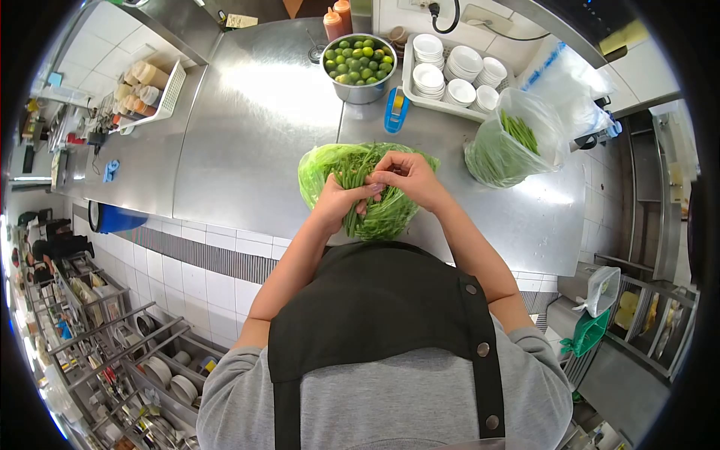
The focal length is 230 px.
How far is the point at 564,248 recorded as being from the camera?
552 mm

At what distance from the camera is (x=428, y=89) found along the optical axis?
0.456 meters

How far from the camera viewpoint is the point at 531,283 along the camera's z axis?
1.396m

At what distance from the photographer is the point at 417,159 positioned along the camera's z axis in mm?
351

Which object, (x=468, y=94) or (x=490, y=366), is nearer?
(x=490, y=366)

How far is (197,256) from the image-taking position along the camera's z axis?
4.997ft

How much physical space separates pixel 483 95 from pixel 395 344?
0.570m

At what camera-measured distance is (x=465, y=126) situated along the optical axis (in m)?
0.527

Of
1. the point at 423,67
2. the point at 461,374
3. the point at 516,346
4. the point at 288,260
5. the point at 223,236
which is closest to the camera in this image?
the point at 461,374

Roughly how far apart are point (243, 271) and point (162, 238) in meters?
0.940

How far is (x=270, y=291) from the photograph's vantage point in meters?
0.374

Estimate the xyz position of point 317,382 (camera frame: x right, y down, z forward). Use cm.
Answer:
(-3.2, 13.0, 16.6)

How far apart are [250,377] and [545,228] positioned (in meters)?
0.811

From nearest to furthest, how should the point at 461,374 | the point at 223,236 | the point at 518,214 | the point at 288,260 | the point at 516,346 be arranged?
the point at 461,374, the point at 516,346, the point at 288,260, the point at 518,214, the point at 223,236

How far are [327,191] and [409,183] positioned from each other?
0.136 meters

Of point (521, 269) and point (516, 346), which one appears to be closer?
point (516, 346)

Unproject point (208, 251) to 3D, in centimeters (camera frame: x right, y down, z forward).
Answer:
(-112.8, 15.4, 152.0)

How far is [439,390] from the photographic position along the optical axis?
15.4cm

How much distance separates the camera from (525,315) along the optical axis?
30.3 cm

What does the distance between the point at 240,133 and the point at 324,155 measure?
0.281 meters

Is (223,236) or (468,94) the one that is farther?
(223,236)

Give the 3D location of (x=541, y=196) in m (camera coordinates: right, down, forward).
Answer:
(0.571, -0.108, 0.533)

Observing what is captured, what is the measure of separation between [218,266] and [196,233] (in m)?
0.324
